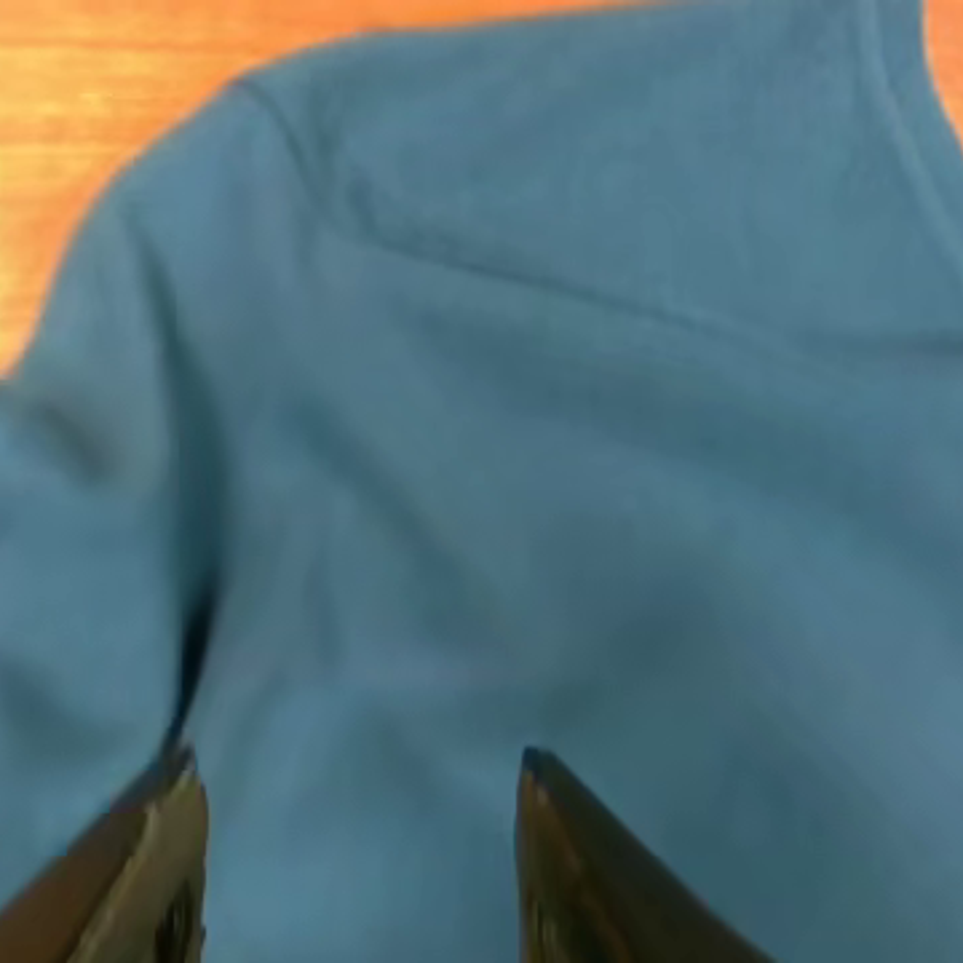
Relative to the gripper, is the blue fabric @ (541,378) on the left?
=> no
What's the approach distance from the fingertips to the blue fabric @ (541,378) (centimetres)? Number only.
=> 13.5
